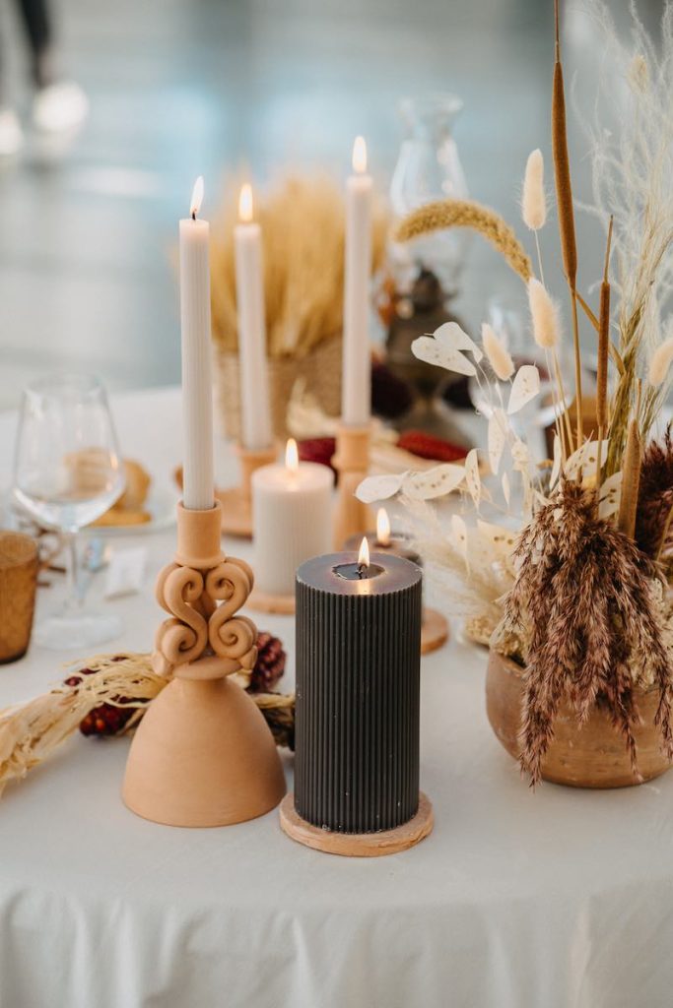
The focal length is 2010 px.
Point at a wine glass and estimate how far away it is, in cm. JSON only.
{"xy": [69, 485], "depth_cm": 141.4}
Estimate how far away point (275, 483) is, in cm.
150.6
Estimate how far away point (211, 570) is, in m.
1.177
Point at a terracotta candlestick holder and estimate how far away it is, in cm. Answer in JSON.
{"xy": [201, 699], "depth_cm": 118.6}
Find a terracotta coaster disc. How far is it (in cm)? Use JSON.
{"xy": [358, 840], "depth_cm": 113.9}
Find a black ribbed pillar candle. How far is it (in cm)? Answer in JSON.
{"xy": [358, 691], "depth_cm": 112.8}
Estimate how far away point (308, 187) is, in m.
1.990
